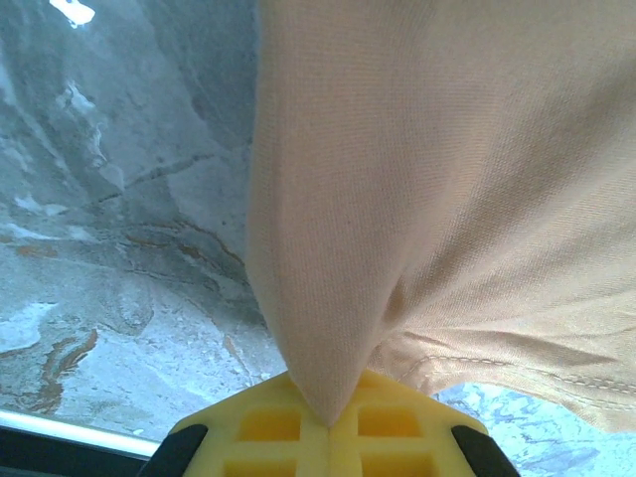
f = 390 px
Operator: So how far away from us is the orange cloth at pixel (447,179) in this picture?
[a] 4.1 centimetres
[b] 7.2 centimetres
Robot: [b] 7.2 centimetres
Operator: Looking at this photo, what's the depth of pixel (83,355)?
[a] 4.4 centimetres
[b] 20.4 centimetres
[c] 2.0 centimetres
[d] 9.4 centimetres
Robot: [d] 9.4 centimetres
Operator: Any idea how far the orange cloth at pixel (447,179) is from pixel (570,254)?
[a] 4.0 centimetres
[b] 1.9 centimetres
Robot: [a] 4.0 centimetres
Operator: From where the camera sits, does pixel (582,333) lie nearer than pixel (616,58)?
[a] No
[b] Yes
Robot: [a] No
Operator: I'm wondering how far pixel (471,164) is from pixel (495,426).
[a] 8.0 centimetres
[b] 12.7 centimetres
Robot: [b] 12.7 centimetres
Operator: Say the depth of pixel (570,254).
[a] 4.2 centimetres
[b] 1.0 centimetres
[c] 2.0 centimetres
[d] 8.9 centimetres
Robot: [d] 8.9 centimetres
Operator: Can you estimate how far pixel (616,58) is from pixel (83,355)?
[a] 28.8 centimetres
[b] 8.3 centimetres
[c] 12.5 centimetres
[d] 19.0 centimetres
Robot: [c] 12.5 centimetres
